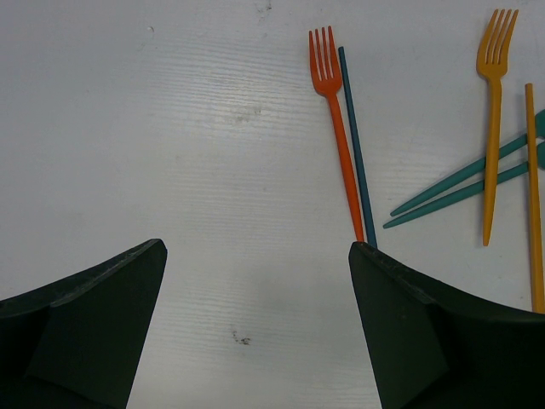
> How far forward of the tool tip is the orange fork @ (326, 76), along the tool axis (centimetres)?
16.5 centimetres
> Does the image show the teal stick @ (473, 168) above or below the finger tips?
above
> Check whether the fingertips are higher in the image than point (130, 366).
yes
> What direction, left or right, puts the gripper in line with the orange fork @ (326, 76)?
right
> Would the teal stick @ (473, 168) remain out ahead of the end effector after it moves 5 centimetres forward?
yes
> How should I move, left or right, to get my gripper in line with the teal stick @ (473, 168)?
right
